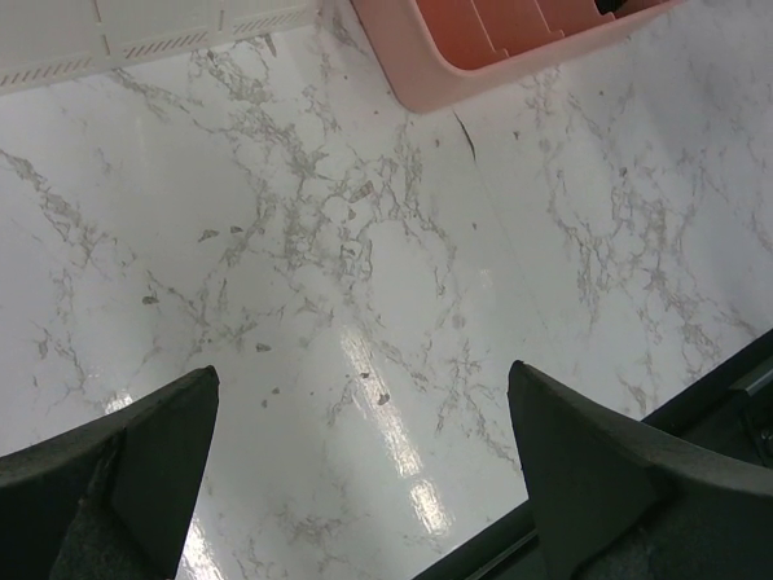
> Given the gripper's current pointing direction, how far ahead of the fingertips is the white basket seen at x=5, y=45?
Approx. 22.8 cm
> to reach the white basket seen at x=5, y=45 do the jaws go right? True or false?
False
